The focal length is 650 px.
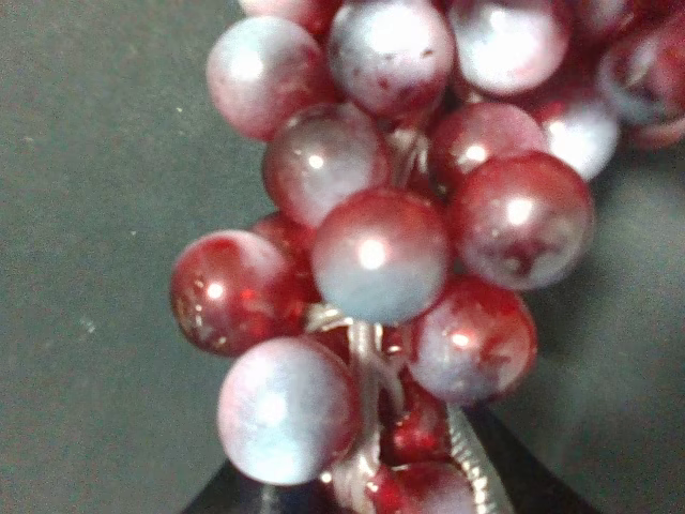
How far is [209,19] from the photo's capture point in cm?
15.3

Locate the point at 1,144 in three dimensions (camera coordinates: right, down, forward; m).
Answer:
(-0.082, -0.027, 0.157)

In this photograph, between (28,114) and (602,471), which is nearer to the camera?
(28,114)

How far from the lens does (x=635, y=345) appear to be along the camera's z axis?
0.174 meters

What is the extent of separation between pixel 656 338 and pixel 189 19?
0.142m

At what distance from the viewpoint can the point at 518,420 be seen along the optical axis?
17.6cm

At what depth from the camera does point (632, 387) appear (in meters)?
0.176

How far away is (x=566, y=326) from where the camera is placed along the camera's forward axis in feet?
0.564

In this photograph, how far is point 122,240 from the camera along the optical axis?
0.535ft

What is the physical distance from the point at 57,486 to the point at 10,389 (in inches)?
1.17

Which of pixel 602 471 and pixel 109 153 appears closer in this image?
pixel 109 153

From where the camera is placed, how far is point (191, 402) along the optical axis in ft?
0.567

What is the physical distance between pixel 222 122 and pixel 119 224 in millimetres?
36

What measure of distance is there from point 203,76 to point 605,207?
104 millimetres

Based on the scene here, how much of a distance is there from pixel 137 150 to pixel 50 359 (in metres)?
0.059

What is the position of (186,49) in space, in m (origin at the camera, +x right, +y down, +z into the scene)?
(-0.037, -0.049, 0.154)

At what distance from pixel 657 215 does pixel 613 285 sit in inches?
0.81

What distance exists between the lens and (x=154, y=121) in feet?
0.516

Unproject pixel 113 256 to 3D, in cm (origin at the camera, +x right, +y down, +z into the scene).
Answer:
(-5.8, 0.0, 16.4)

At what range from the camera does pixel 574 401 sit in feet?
0.578
